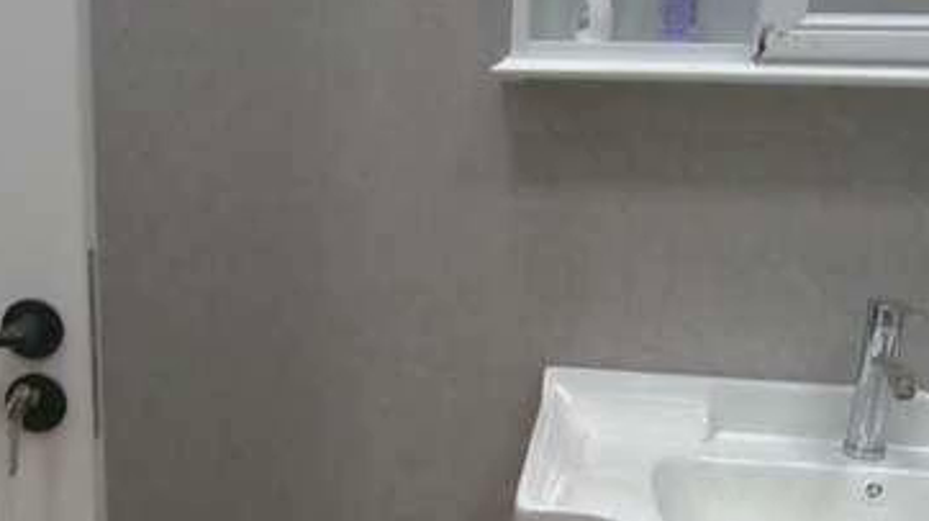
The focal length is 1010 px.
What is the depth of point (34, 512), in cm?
90.0
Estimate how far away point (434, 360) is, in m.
1.39
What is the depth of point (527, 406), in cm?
138.2
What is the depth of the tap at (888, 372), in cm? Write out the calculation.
Actual size ~ 19.5 cm
Edges: (871, 461), (901, 305)
Size in the image = sqrt((901 - 871)**2 + (461 - 305)**2) = 159 px
Distance = focal length * actual size / size in the image = 1010 * 19.5 / 159 = 123.9 cm
